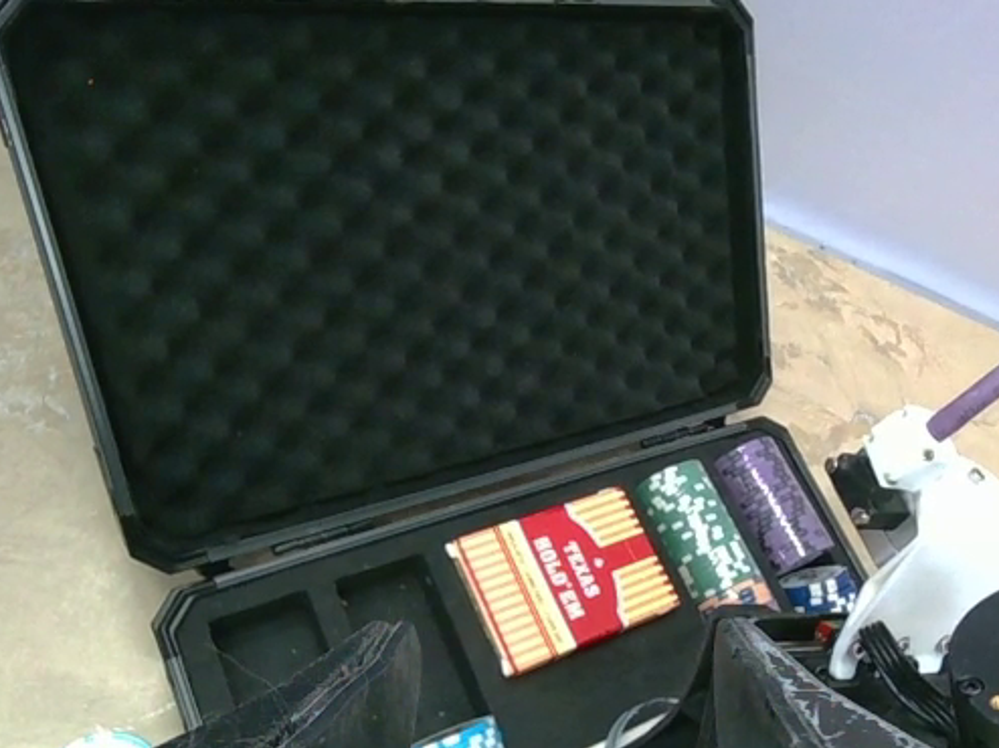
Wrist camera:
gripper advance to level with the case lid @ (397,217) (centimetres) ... 26.5
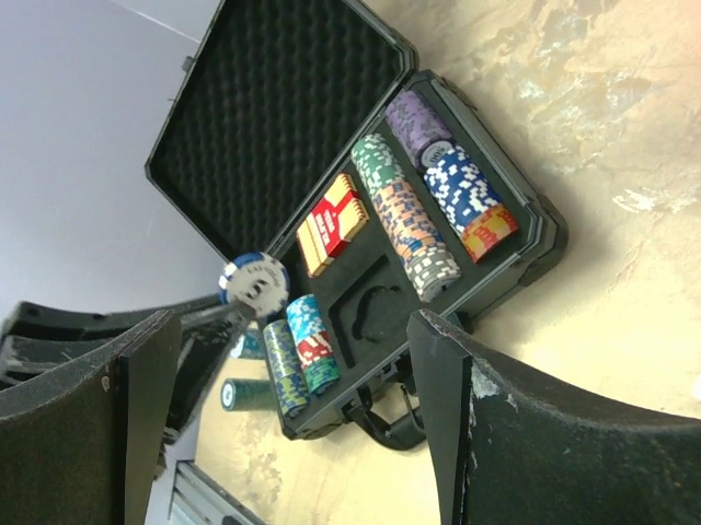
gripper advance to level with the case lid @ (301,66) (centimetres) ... 40.2
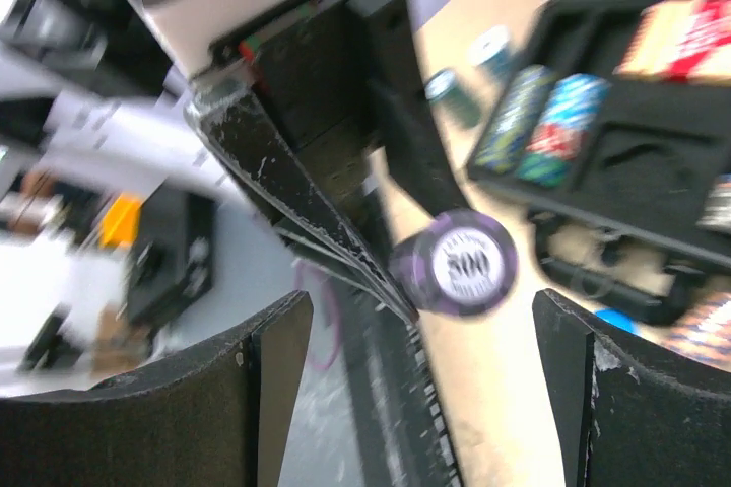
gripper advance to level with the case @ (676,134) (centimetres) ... 19.4
